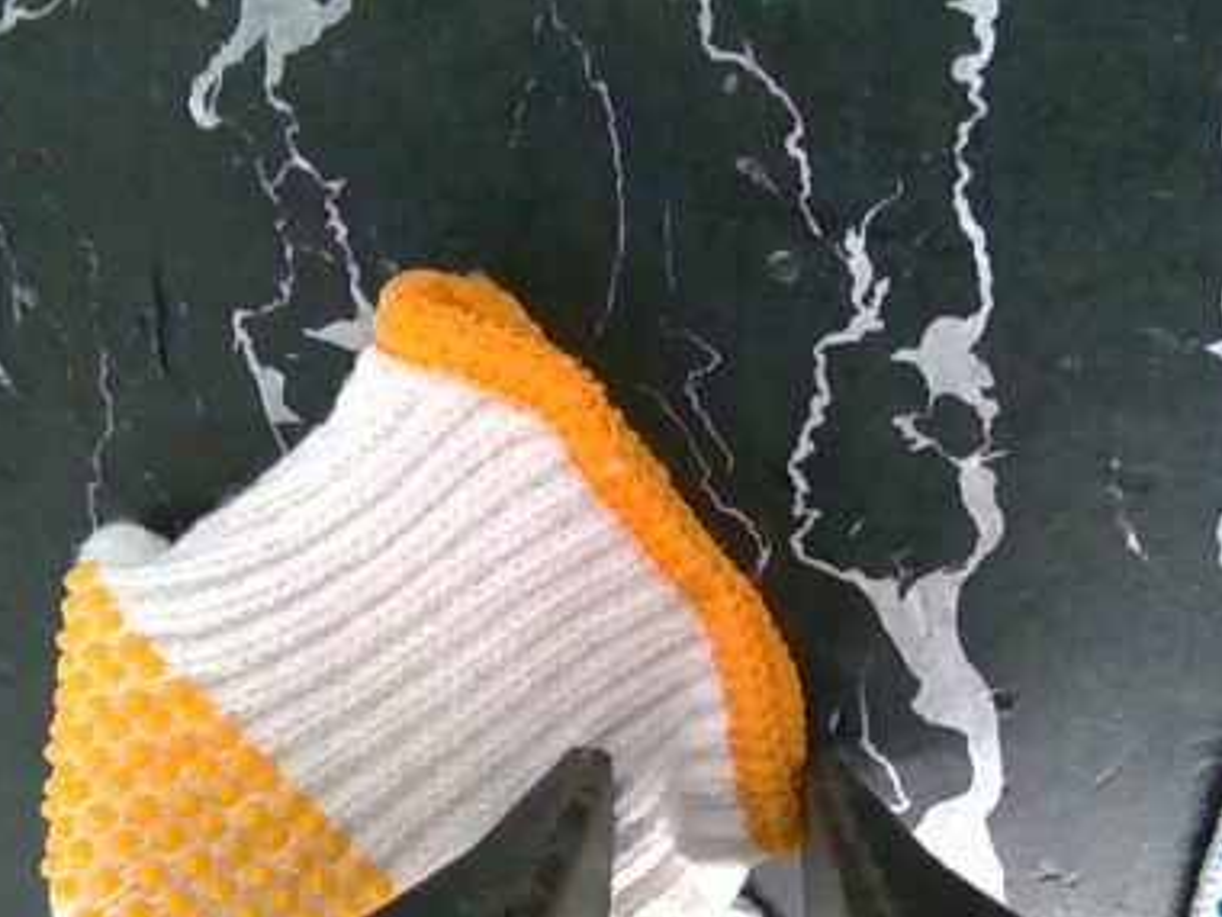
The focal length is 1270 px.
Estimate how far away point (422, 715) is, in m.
0.139
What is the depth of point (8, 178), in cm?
14.3
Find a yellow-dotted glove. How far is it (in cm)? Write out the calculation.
Location: (419, 712)
Edges: (59, 633), (802, 726)
Apparent size = √((802 - 59)² + (726 - 633)²) = 749 px
Physical size ≈ 8.3 cm
Distance from the camera = focal length × physical size / apparent size = 1270 × 8.3 / 749 = 14.1 cm
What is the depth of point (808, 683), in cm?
15.1
